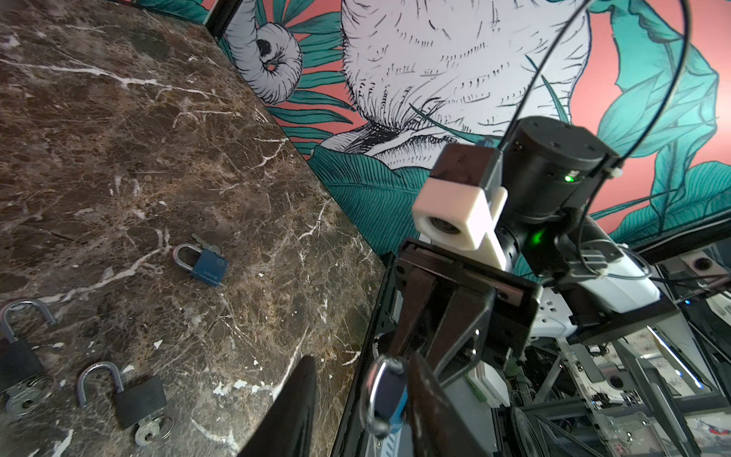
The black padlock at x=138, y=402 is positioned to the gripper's left.
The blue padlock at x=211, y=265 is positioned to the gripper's left.
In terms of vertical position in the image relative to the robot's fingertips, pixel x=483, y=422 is further down.
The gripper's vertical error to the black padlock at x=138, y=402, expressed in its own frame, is 14.9 cm down.
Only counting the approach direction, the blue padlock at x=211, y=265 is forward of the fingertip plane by 21.3 cm.
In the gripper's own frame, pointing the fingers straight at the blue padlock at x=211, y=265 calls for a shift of 18.5 cm left and 11.0 cm down.
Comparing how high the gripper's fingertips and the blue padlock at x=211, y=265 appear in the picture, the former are lower.
